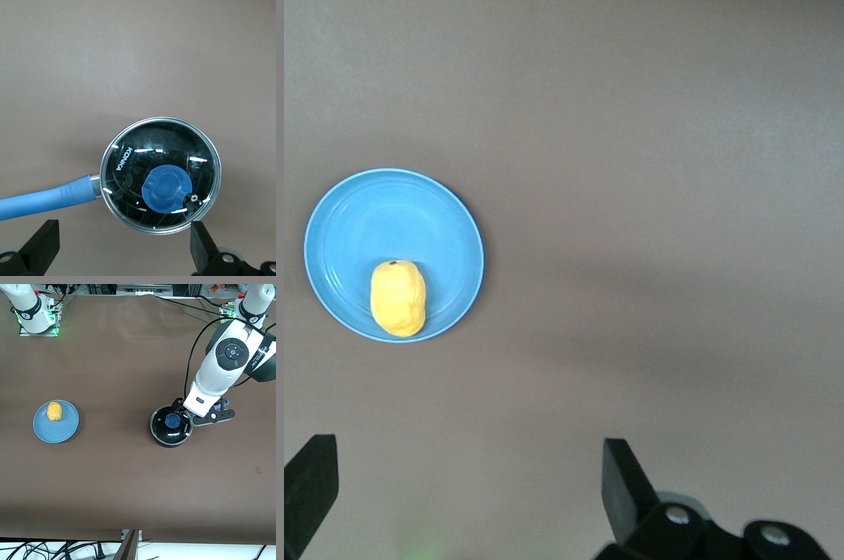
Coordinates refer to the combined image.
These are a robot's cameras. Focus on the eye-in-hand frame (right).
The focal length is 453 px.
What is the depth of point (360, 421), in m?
0.58
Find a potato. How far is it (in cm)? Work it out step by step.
Location: (397, 301)
Edges: (398, 260), (398, 336)
Span in the image = 336 − 260 = 76 px
True span ≈ 8.5 cm
Distance from the camera = focal length × true span / span in the image = 453 × 8.5 / 76 = 50.7 cm
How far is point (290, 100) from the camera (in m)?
0.48
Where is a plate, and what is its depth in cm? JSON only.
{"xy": [355, 232], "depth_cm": 50.9}
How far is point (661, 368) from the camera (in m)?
0.56
